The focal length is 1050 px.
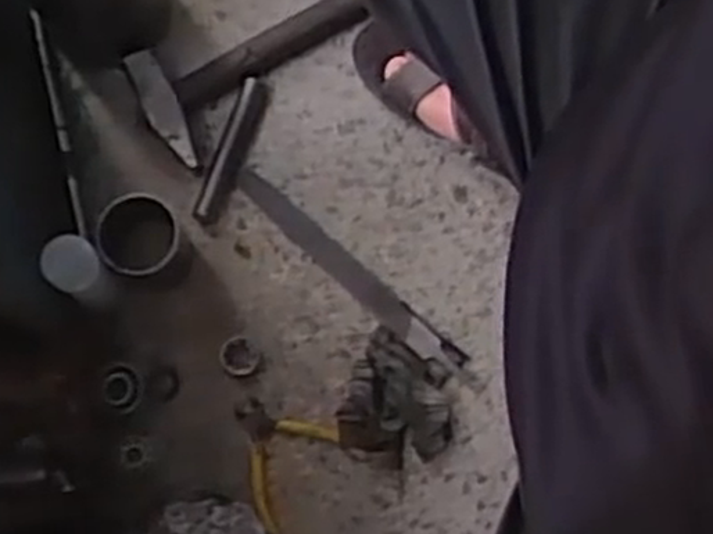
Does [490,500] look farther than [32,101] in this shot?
No

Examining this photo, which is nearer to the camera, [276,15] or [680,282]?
[680,282]

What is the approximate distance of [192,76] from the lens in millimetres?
977

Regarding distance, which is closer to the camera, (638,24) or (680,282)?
(680,282)

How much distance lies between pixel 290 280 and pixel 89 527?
10.86 inches

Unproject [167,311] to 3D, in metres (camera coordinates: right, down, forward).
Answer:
(-0.172, 0.040, 0.951)

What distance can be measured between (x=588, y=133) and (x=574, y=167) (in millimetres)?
17

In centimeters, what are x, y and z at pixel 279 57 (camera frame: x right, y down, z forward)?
(-7.2, -19.6, 98.3)

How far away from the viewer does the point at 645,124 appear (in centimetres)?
41.9

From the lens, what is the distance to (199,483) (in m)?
0.92

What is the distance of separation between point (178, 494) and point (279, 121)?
355mm

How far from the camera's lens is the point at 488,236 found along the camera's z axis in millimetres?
967

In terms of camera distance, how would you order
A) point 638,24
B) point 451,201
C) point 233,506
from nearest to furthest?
point 638,24, point 233,506, point 451,201

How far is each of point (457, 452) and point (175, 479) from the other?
0.25 metres

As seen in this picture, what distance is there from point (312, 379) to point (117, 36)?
0.37 meters

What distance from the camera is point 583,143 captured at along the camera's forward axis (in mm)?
491

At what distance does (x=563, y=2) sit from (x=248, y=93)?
0.49m

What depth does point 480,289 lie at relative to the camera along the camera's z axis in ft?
3.14

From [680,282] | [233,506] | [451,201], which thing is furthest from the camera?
[451,201]

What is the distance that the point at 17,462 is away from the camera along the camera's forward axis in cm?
87.2

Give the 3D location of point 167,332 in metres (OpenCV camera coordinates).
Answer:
(-0.172, 0.059, 0.949)

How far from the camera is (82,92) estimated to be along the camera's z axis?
3.266 feet

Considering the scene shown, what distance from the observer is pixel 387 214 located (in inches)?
38.20
